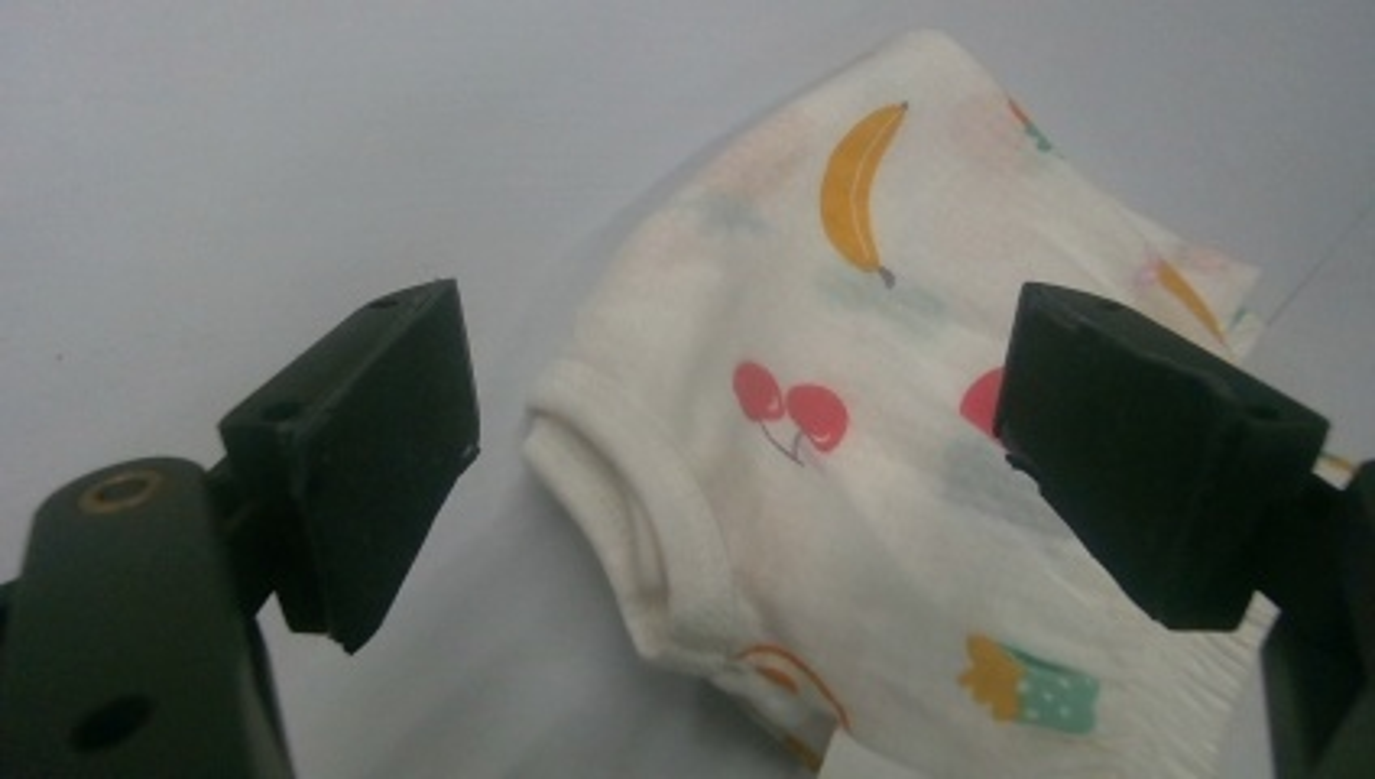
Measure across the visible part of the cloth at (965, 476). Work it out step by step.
True span ≈ 14.1 cm
Edges: (640, 228), (1238, 685)
Span in the image = √((1238 - 640)² + (685 - 228)²) = 753 px
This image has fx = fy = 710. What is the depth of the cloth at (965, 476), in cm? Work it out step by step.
Distance = focal length · true span / span in the image = 710 · 14.1 / 753 = 13.3 cm
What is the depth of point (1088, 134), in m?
0.195
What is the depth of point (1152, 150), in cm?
19.5
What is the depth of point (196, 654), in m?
0.051
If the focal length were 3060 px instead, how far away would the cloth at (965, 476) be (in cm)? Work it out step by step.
Distance = focal length · true span / span in the image = 3060 · 14.1 / 753 = 57.3 cm
